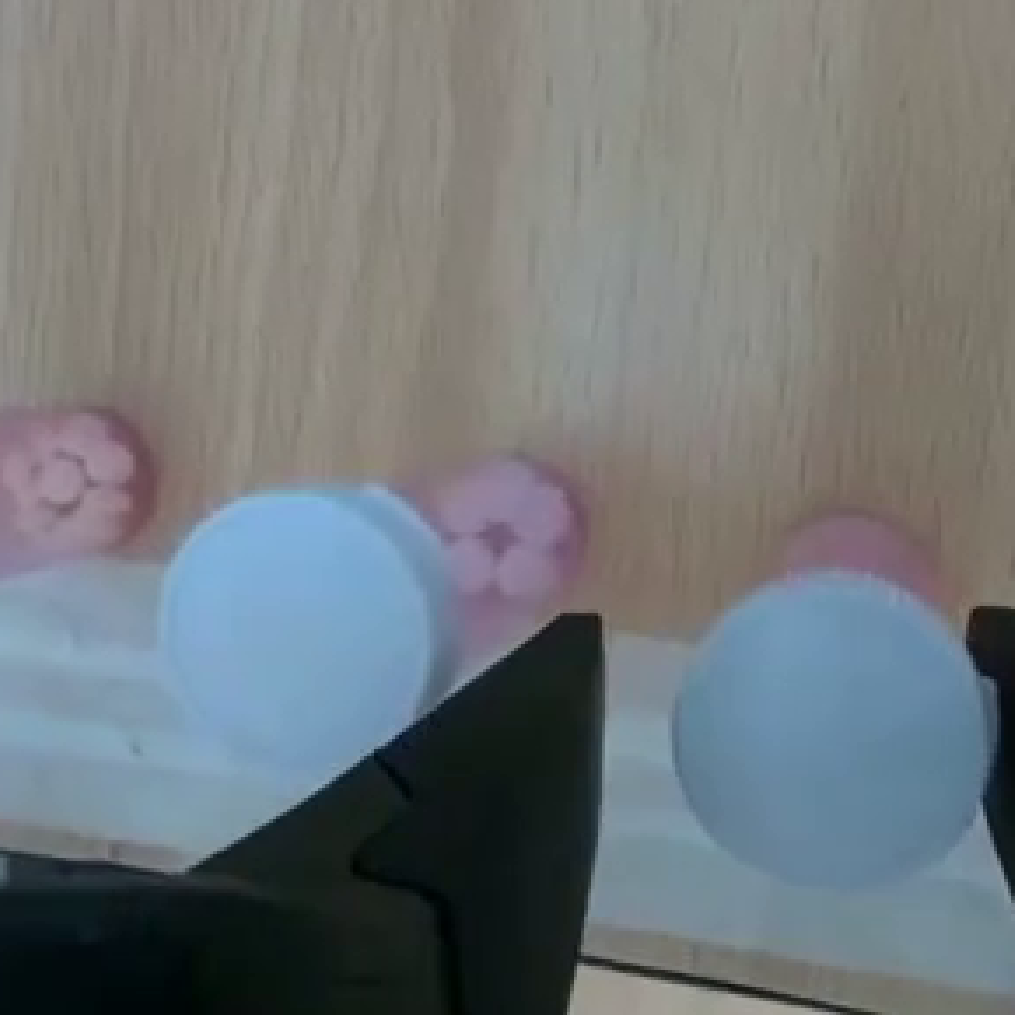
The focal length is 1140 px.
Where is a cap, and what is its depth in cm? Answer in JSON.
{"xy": [306, 631], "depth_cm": 9.8}
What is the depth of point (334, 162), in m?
0.158
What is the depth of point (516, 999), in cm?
7.4
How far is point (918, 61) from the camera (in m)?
0.145
